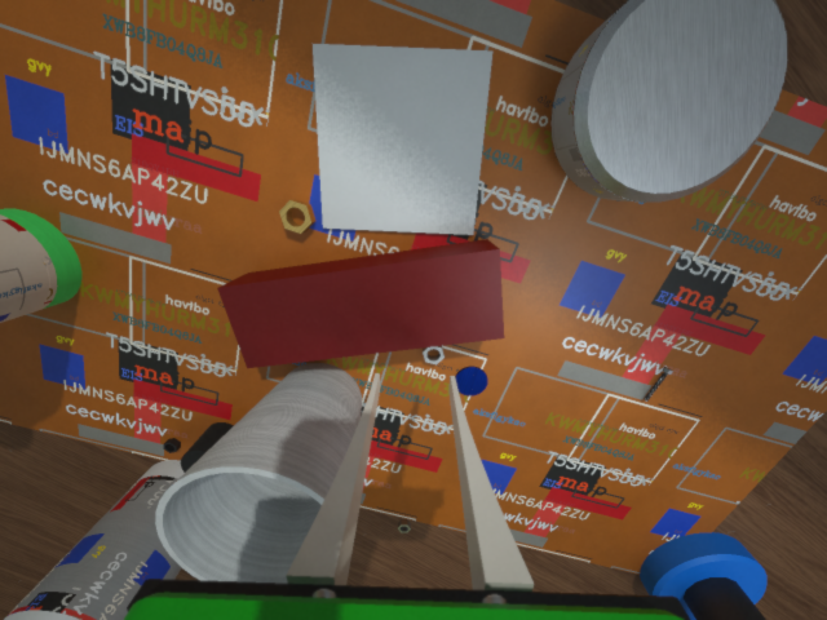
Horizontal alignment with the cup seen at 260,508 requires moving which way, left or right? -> left
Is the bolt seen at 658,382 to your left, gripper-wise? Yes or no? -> no
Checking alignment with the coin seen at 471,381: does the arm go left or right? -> right
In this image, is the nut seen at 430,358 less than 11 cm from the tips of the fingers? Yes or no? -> yes
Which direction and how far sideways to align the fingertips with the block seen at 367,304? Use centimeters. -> 2.6 cm to the left
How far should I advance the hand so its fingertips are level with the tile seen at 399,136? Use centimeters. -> ~6.3 cm
